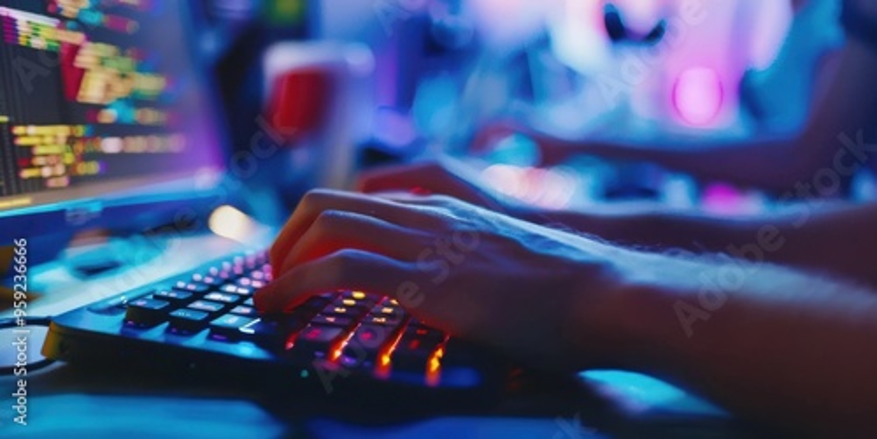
Camera distance of the keyboard key at (272, 331) in m? Answer in JSON. -> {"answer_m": 0.31}
What's the span of the keyboard key at (272, 331) along its longest direction in m? Answer in JSON. -> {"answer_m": 0.02}
camera to the mechanical keyboard distance pls
I need it in m. Answer in JSON. -> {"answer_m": 0.31}
